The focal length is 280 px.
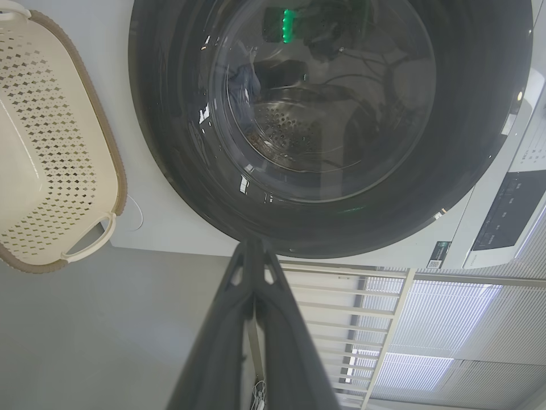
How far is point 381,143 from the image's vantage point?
0.369 meters

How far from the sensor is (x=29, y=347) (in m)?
0.402

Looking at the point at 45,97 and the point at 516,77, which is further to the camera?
the point at 45,97

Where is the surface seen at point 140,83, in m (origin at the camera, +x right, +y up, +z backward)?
(-0.160, 0.146, -0.320)

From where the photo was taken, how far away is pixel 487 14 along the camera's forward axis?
25.3 cm

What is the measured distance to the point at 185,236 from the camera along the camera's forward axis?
0.506 m

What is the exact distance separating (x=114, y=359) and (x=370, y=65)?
75.4cm

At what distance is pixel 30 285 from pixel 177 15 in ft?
1.457

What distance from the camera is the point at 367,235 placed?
1.329 ft

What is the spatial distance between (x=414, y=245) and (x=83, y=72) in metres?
0.544

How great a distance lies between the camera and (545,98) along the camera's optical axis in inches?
11.99

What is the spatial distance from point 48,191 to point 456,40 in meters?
0.590

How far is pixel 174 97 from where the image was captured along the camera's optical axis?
32.6cm

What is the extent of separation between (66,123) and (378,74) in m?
0.431

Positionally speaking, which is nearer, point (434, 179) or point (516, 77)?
point (516, 77)

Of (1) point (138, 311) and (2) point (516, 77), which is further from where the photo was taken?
(1) point (138, 311)

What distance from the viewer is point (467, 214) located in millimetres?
406

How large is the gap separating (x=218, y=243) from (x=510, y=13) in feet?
1.579

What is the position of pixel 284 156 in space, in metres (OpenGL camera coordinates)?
(0.017, 0.072, -0.410)

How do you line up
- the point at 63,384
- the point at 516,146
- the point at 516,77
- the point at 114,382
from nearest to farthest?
the point at 516,77 < the point at 516,146 < the point at 63,384 < the point at 114,382

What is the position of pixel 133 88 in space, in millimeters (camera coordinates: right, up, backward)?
(-171, 143, -327)

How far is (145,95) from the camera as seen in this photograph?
32.7cm

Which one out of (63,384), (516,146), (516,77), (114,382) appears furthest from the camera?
(114,382)
